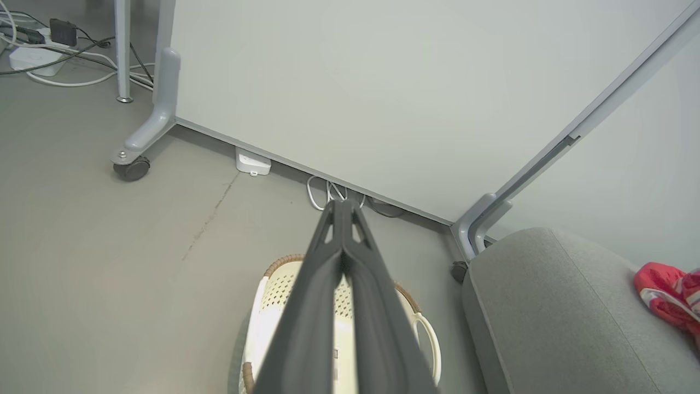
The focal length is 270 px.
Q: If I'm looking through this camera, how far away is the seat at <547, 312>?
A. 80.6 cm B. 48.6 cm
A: B.
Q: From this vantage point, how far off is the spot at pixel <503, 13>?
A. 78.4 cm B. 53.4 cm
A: B.
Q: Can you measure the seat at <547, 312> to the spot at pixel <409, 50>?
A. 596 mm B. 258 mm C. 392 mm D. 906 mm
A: A.
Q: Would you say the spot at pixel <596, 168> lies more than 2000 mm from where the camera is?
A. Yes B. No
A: B.
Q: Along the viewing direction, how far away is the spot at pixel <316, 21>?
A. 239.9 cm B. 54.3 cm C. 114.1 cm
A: B.
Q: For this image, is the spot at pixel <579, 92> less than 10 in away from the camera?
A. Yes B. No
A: B.
